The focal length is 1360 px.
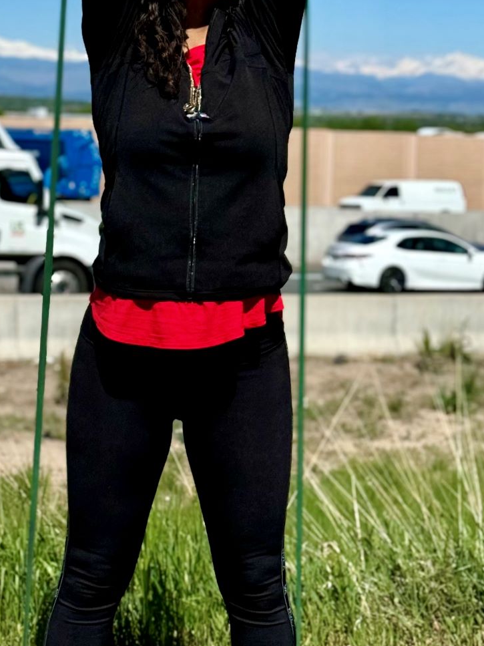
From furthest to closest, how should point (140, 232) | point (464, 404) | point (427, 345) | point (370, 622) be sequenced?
point (427, 345) → point (464, 404) → point (370, 622) → point (140, 232)

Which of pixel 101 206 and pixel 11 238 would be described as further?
pixel 11 238

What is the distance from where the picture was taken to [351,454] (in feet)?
26.8

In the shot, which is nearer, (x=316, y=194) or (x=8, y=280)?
(x=8, y=280)

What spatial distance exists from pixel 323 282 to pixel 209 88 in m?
24.6

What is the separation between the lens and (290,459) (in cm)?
311

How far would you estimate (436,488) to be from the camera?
20.0ft

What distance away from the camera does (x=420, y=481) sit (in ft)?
19.9

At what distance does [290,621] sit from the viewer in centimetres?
313

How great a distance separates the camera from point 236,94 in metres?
2.85

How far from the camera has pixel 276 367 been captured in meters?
2.98

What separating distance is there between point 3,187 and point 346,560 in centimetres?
1797

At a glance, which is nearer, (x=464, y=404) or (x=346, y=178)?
(x=464, y=404)

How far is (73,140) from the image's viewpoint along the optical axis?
28629mm

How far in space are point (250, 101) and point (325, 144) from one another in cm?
4659

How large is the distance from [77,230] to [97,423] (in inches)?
743

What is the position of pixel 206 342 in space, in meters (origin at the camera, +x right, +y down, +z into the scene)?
(-0.07, 0.04, 2.81)

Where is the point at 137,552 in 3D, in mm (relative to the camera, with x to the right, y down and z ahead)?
(-234, 509, 3080)

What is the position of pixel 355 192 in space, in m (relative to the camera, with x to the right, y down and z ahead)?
(4.18, -4.82, 49.92)

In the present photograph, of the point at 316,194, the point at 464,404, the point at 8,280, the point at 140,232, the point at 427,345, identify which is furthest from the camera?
the point at 316,194

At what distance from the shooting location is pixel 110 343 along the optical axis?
292 cm

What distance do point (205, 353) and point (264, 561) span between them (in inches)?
19.7

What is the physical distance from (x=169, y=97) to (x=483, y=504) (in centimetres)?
310
